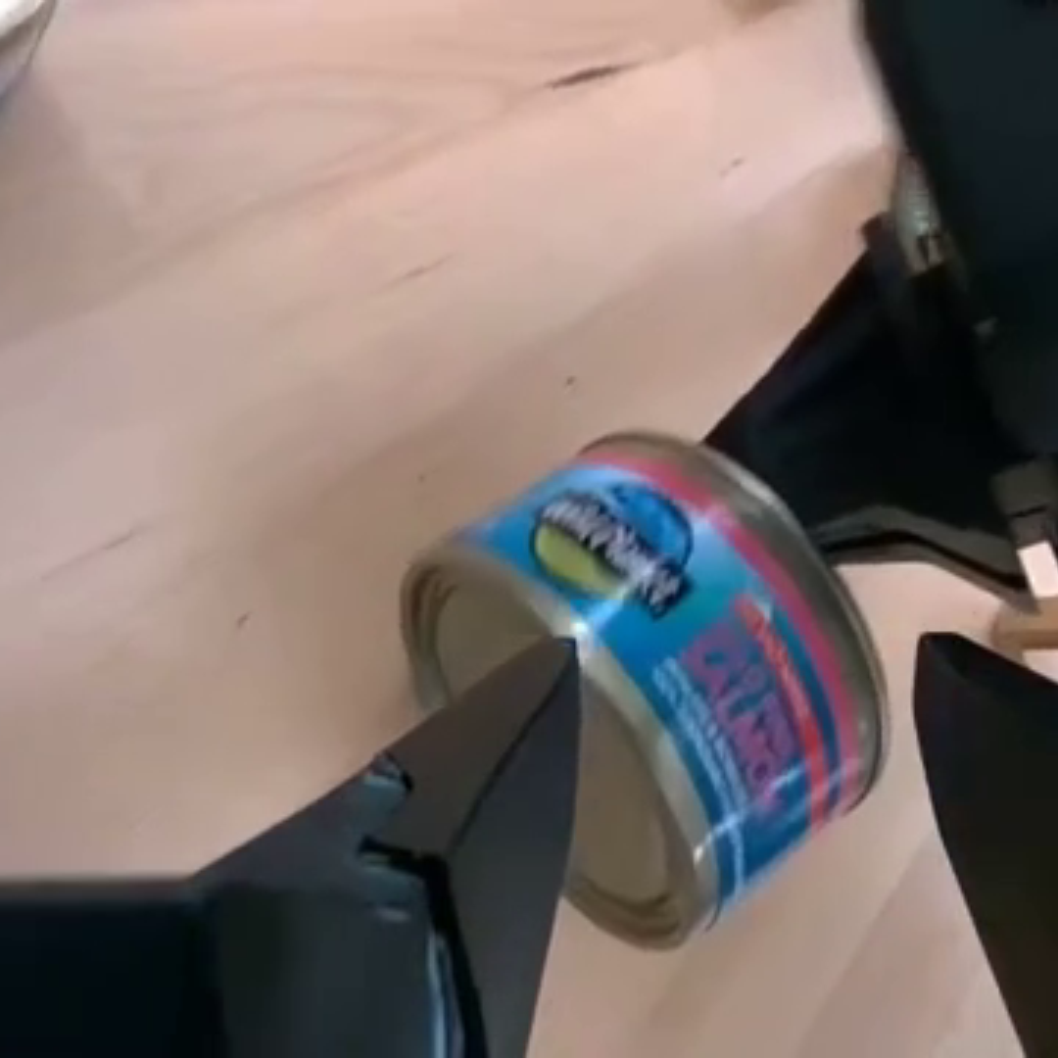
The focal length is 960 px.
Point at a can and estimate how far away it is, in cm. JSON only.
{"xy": [650, 559], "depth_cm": 13.7}
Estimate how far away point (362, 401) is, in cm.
19.9
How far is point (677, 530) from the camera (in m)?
0.139
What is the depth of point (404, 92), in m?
0.214
